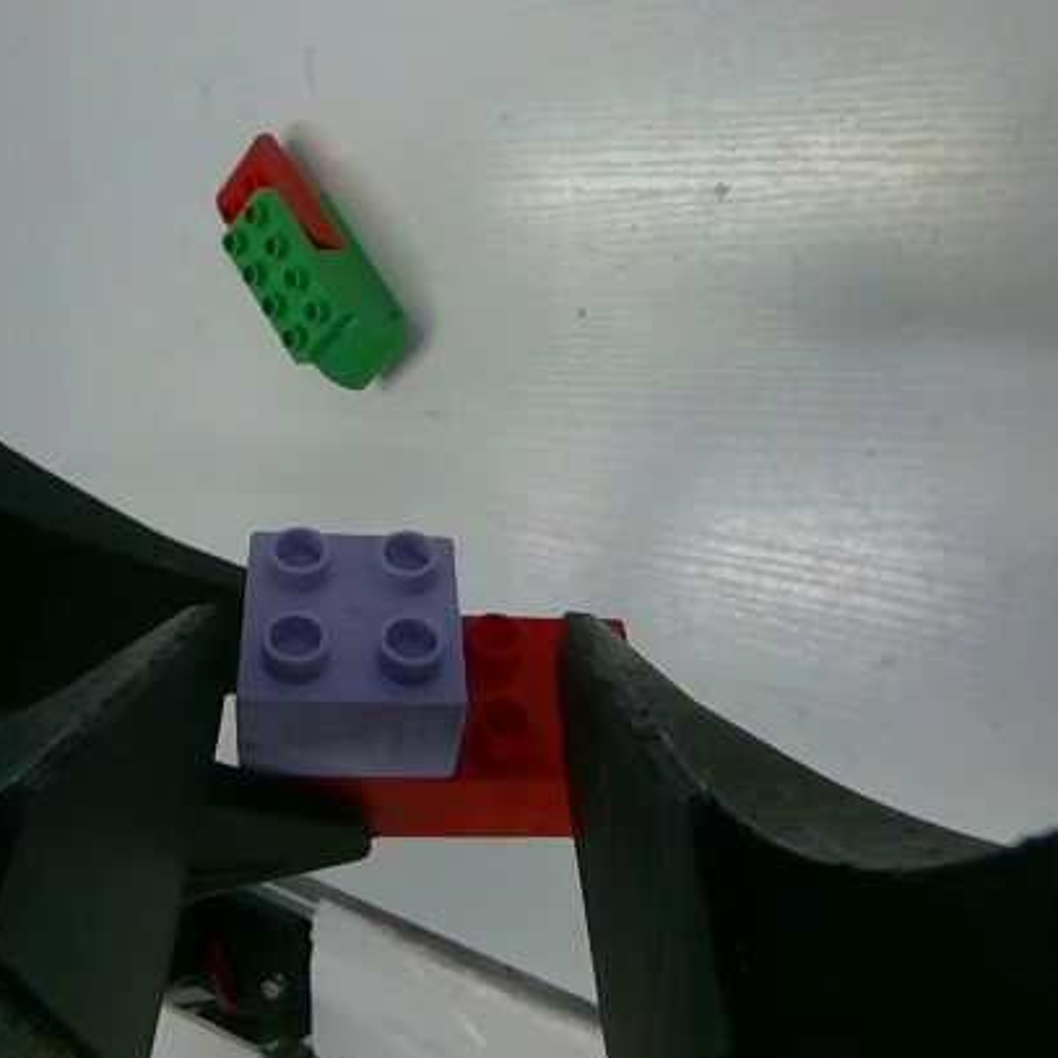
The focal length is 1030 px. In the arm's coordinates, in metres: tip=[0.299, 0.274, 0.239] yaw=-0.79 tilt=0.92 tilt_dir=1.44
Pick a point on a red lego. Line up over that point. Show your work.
Red lego: pixel (266, 165)
Going straight down, the gripper lands at: (392, 634)
Offset right in the image ≈ -0.222 m
Offset up in the image ≈ 0.103 m
Image right, in the arm's axes = (cos(yaw), sin(yaw)) = (cos(-0.79), sin(-0.79)) = (0.704, -0.710)
Image up, in the arm's axes = (-sin(yaw), cos(yaw)) = (0.710, 0.704)
Move = offset right * image right + offset up * image up = -0.222 * (0.704, -0.710) + 0.103 * (0.710, 0.704) = (-0.083, 0.230) m
New position = tip + move = (0.299, 0.274) + (-0.083, 0.230) = (0.216, 0.504) m
Distance to move = sqrt((-0.083)^2 + 0.230^2) = 0.245 m
Already lined up (within 0.02 m)? 0.245 >= 0.02, so no
